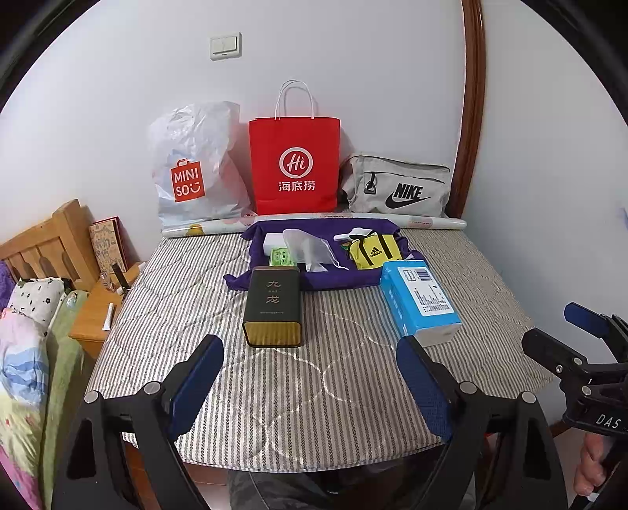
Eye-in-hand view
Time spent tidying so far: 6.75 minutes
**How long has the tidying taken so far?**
6.75 minutes

**open gripper how much for the dark tea tin at [274, 306]? No need to be exact.**
3 in

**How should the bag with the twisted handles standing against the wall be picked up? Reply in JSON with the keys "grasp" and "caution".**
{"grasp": "close the gripper around both handles at the top and lift straight up", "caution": "avoid squeezing the sides, since they could crumple"}

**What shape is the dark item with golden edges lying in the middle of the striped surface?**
It is a rectangular block, like a thick book.

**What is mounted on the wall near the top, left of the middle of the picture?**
A white light switch

